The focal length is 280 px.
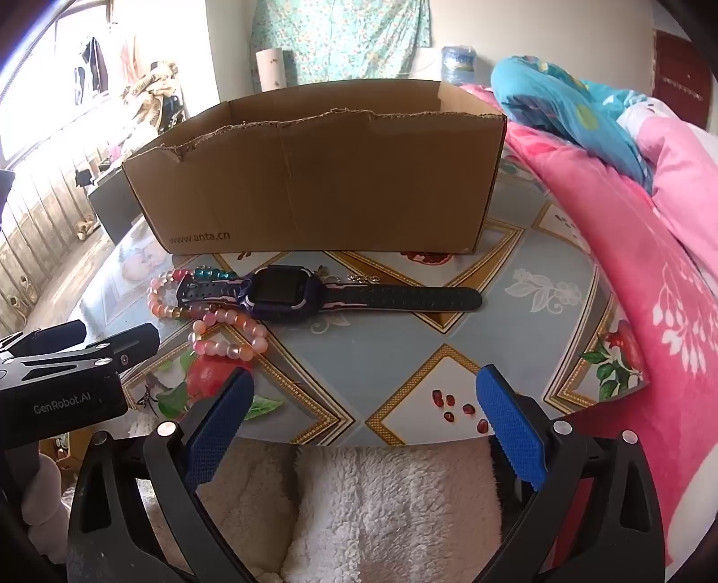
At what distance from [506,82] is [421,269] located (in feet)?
1.551

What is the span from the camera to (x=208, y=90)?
1197 mm

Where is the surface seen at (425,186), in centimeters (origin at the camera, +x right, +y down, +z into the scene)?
(3.8, -7.0, 16.5)

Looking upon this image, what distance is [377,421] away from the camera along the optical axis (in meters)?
0.132

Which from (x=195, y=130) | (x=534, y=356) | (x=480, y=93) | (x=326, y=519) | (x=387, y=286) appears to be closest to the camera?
(x=326, y=519)

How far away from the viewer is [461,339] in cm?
16.0

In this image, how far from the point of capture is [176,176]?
0.158 meters

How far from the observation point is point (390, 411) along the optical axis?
0.442ft

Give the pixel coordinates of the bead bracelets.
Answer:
[215,322]

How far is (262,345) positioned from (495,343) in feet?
0.462

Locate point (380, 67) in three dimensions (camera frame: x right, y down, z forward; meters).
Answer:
(0.100, -1.657, 1.505)

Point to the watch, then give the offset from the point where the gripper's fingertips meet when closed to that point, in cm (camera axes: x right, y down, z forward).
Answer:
(323, 293), offset (-3.0, -3.8, 5.0)

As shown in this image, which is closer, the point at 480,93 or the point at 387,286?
the point at 387,286

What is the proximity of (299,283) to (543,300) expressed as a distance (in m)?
0.167

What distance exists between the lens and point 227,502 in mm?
103

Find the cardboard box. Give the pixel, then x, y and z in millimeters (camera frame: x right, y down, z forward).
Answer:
[314, 184], at (-34, -72, 168)

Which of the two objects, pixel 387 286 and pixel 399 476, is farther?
pixel 387 286

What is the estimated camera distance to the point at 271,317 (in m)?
0.166

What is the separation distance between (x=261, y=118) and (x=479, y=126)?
0.312m

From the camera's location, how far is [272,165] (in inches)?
6.18

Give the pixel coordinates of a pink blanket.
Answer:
[650, 269]
